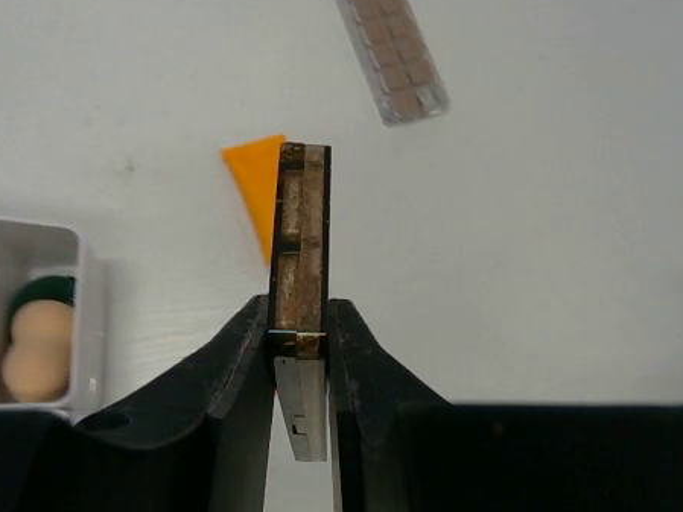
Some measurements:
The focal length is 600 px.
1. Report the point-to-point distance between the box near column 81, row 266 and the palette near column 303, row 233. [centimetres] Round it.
22 centimetres
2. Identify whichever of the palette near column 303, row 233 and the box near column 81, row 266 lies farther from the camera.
the box
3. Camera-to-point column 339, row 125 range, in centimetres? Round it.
43 centimetres
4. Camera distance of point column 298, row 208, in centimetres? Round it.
13 centimetres
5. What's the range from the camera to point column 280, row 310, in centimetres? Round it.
12 centimetres
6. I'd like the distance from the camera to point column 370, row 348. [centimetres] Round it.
11 centimetres
